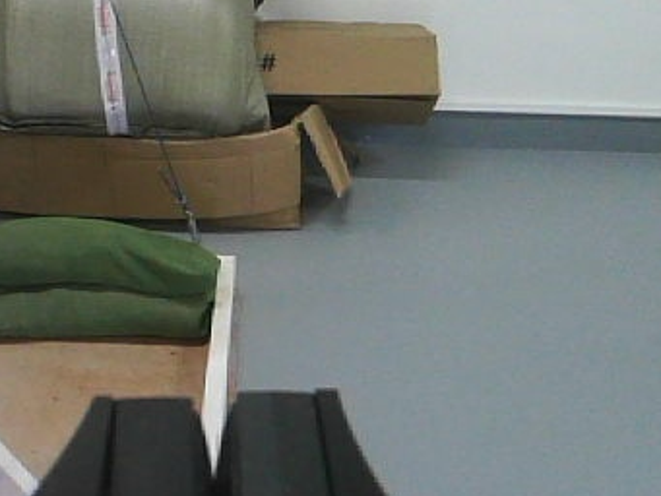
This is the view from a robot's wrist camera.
Q1. Estimate the distance between the camera and the open cardboard box at [138, 173]. I need it in m. A rough figure will do. Just the number.
A1. 2.1

Q2. Camera-to-point at [590, 493] range? I need it in m. A rough figure will do. Just the number.
A2. 1.5

Q3. Given the point at [417, 51] and the point at [392, 386], return the one closer to the camera.
A3. point at [392, 386]

Q4. Tell me the distance from the camera to the point at [520, 121]. I need it in m. A rough figure will do. Just the number.
A4. 2.7

Q5. Would you say the point at [371, 427] lies more than 3 meters from where the camera is? Reply YES or NO.
A5. NO

